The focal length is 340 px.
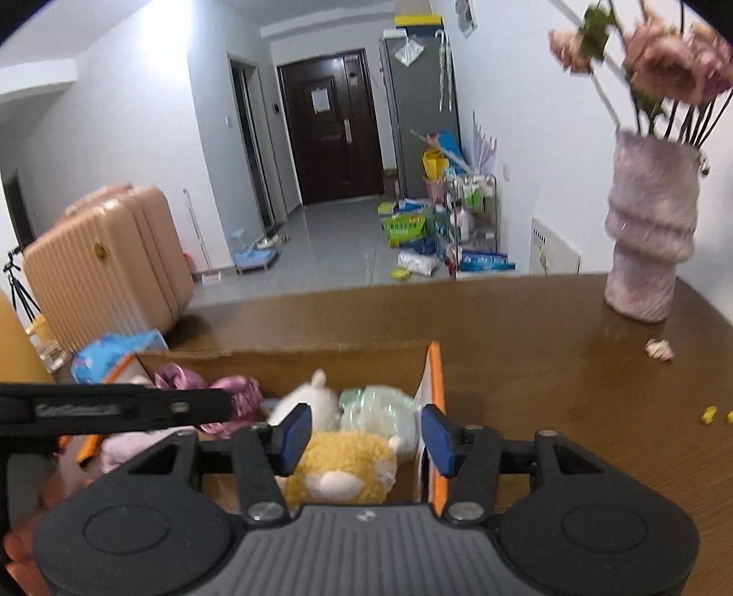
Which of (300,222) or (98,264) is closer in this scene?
(98,264)

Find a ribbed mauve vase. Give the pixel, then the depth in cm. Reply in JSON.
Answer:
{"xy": [648, 234], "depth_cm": 28.1}

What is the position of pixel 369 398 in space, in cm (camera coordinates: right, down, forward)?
(0.1, 4.7, 23.7)

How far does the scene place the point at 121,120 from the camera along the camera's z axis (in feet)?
6.18

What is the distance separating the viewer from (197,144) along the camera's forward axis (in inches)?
81.96

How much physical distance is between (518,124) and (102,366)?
1.59m

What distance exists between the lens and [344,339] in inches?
15.87

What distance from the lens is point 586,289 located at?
42.2cm

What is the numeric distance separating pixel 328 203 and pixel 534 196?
3.64m

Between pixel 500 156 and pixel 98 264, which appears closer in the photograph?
pixel 98 264

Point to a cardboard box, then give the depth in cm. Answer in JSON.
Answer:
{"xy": [367, 362], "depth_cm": 27.5}

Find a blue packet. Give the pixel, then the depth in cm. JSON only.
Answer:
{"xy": [115, 353], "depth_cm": 33.7}

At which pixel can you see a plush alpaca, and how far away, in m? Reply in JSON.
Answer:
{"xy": [341, 463], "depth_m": 0.187}

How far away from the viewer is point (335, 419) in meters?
0.25

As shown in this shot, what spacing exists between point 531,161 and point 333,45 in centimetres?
377.8

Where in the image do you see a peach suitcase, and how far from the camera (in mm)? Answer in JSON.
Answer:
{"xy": [106, 266], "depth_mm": 359}

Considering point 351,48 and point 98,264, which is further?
point 351,48

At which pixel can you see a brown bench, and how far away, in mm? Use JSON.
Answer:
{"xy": [550, 349], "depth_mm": 332}

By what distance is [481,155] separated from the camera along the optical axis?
6.027 ft

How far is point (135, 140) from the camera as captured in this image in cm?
200.4

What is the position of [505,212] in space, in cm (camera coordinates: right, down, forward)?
(71.9, -62.1, 161.1)

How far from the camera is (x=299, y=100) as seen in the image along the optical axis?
11.992ft

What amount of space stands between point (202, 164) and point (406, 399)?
2.68 meters
